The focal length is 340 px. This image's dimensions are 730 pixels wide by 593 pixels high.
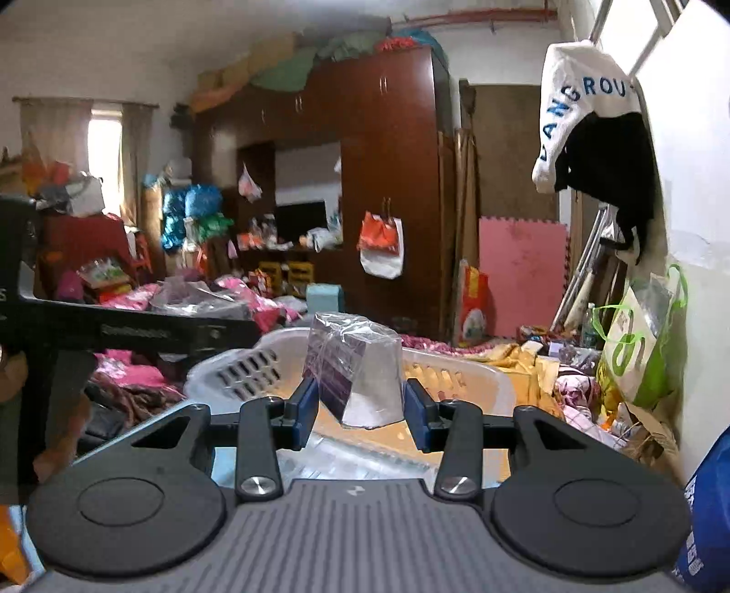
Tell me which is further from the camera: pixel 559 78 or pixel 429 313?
pixel 429 313

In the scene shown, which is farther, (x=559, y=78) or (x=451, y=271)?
(x=451, y=271)

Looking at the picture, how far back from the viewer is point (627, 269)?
1107mm

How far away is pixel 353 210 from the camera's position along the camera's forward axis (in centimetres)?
258.4

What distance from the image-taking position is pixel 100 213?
2.38 meters

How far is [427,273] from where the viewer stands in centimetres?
243.3

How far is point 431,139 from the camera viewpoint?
2.18 metres

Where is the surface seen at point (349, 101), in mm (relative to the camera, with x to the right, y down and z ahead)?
(-92, -1618, 2358)

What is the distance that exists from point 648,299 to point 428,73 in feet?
7.15

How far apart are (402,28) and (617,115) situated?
7.643 ft

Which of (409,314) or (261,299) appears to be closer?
(261,299)

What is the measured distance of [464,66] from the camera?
237.5 centimetres

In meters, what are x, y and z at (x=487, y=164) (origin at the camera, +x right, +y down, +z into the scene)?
(1.050, -1.155, 2.506)

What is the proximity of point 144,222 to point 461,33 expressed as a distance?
3829 millimetres

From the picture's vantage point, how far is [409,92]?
84.38 inches

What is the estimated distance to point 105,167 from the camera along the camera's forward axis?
2.70 m

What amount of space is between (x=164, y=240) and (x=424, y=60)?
2947 millimetres

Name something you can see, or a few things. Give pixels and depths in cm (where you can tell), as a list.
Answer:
- pink foam mat [523, 273]: 249.5 cm
- plastic-wrapped purple box [353, 372]
- green-handled bag [639, 346]: 63.8 cm
